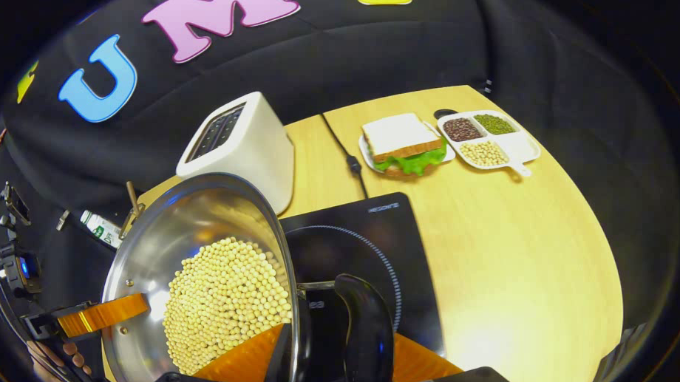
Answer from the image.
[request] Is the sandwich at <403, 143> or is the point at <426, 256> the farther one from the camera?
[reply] sandwich at <403, 143>
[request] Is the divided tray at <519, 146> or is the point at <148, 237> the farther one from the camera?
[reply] divided tray at <519, 146>
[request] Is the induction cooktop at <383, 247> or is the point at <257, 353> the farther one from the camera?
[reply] induction cooktop at <383, 247>
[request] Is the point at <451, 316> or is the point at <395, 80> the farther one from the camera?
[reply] point at <395, 80>
